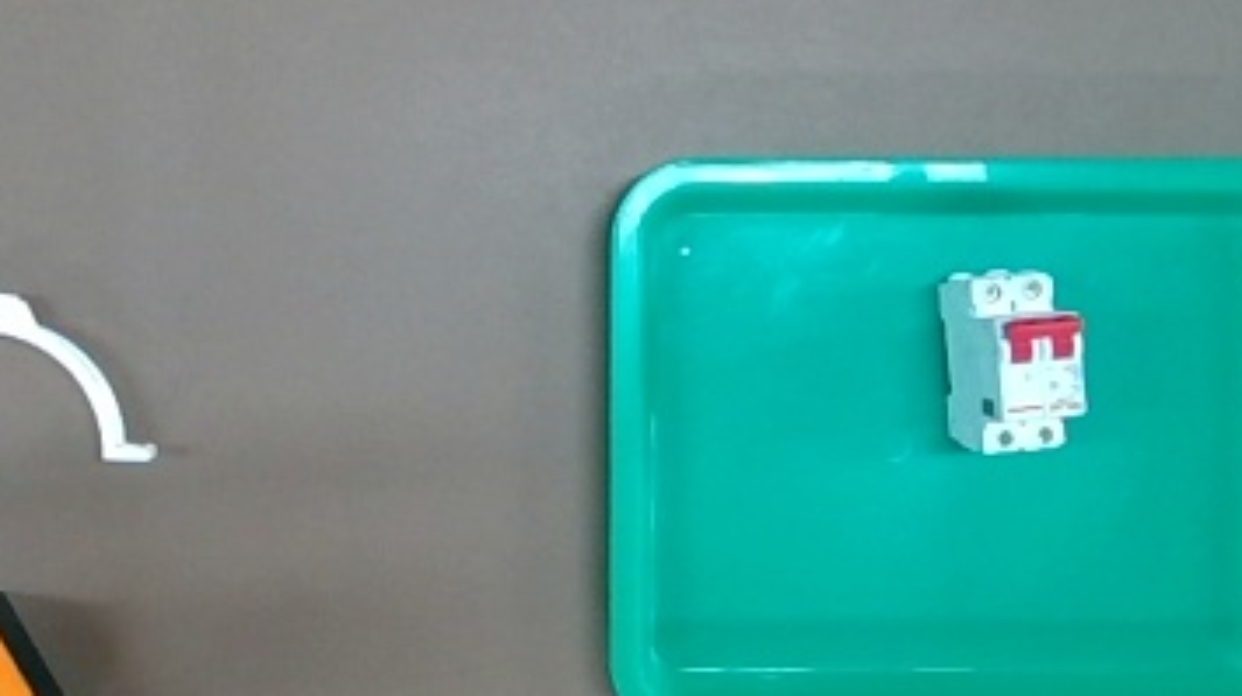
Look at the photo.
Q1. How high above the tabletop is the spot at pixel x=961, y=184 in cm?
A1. approx. 2.4 cm

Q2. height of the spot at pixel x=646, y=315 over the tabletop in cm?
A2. approx. 2.5 cm

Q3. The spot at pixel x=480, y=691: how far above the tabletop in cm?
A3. approx. 0.0 cm

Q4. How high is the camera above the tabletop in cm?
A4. approx. 63.2 cm

